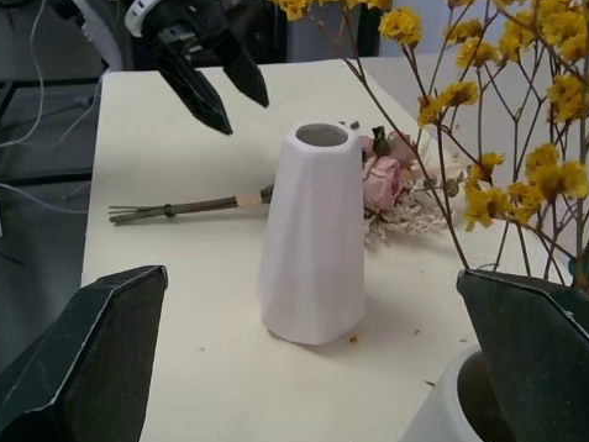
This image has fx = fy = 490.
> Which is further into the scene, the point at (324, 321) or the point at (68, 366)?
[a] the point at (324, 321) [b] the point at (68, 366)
a
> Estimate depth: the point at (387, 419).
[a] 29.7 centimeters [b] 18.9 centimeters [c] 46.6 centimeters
a
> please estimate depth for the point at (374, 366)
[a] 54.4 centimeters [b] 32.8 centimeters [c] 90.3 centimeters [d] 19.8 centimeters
b
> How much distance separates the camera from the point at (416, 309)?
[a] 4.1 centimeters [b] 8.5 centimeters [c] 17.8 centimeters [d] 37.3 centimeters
d
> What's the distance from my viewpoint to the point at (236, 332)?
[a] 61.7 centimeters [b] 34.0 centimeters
b
